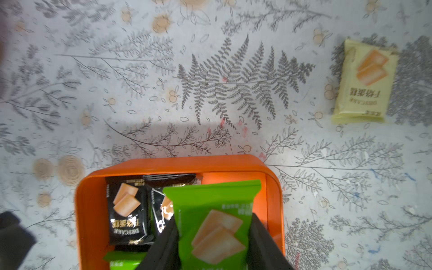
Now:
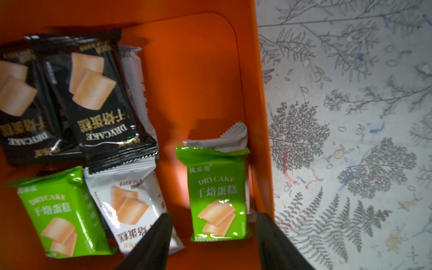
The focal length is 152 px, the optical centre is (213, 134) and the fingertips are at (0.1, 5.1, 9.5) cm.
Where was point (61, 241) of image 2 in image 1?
out of view
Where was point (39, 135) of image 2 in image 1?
[133, 230]
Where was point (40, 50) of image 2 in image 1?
[149, 181]
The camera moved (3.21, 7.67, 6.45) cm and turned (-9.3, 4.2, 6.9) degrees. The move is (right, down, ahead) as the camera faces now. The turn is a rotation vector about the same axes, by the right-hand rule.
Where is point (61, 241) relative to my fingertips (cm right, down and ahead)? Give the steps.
Match in image 1: out of view, so can't triangulate
Depth: about 11.2 cm
Right of the camera: about -11.3 cm
Down from the camera: about 7.4 cm
From the fingertips = (right, down, depth) - fingertips = (-11.3, 7.4, 11.2) - (0.1, 5.1, 9.5) = (-11.4, 2.3, 1.7) cm
Would closing now pinch that exact spot? no
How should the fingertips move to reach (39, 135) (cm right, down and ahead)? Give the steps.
Match in image 1: (133, 230)
Lens distortion: small
With the camera's turn undone = (133, 230) rotated by (9.3, -4.2, -6.9) degrees = (136, 210)
Parallax in x = 136 - 39 = 97 px
Pixels from centre = 136 - 213 = -77 px
Depth = (focal length * move right - pixels from centre * move ahead) / parallax = (152 * 3.21 - (-77) * 6.45) / 97 = (487.92 - (-496.65)) / 97 = 984.57 / 97 = 10.2 cm
Right of the camera = (x - centre x) * depth / focal length = (39 - 213) * 10.2 / 152 = -11.7 cm
Down from the camera = (y - centre y) * depth / focal length = (135 - 134) * 10.2 / 152 = 0.1 cm
From the fingertips = (right, down, depth) - fingertips = (-11.7, 0.1, 10.2) - (0.1, 5.1, 9.5) = (-11.8, -5.0, 0.7) cm
Would closing now pinch that exact spot? no
